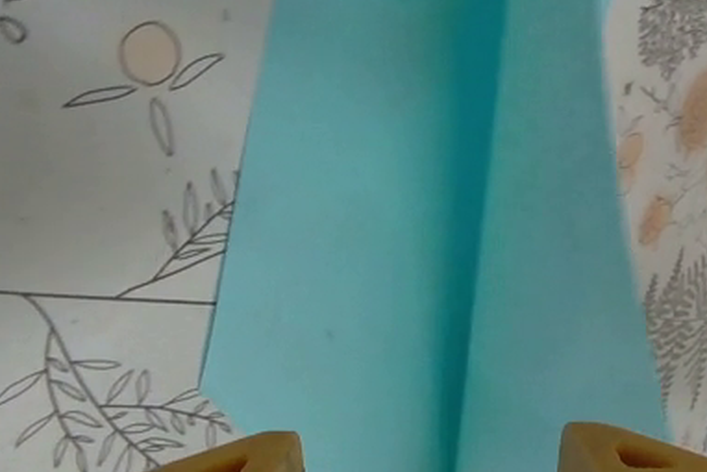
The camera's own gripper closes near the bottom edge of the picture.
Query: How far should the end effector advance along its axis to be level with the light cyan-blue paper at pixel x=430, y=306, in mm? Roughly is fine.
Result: ~70 mm
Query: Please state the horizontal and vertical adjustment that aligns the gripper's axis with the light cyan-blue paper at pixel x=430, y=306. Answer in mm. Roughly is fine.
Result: right 1 mm, down 24 mm
